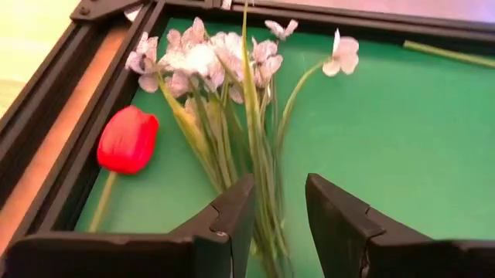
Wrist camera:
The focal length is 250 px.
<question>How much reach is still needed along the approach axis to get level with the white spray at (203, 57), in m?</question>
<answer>0.122 meters along the approach axis.</answer>
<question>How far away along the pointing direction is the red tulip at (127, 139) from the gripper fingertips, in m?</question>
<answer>0.067 meters more.</answer>
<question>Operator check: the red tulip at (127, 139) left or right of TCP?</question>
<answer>The red tulip at (127, 139)? left.</answer>
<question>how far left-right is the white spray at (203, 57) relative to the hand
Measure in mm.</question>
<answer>Should be 50 millimeters to the left.</answer>
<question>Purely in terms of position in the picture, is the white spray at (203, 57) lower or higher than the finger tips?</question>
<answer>In the picture, the white spray at (203, 57) appears higher than the finger tips.</answer>
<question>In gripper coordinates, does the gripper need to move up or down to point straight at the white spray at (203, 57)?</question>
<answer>Move up.</answer>
